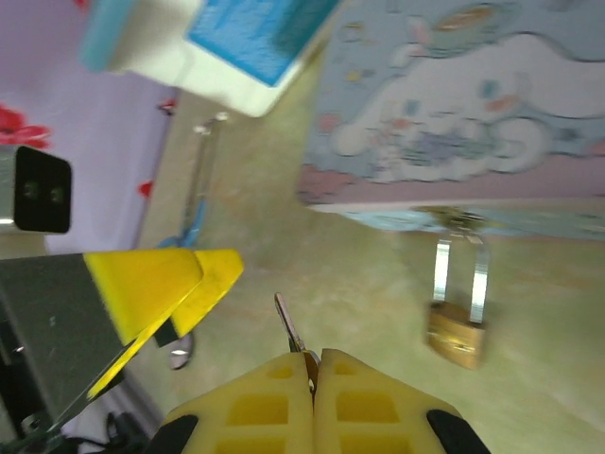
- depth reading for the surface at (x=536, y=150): 123 millimeters
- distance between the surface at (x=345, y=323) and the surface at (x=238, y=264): 89 millimeters
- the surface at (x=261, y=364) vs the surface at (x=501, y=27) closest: The surface at (x=501, y=27)
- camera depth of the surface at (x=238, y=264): 231 millimeters
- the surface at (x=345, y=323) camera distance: 261 millimeters
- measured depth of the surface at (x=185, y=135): 598 millimeters
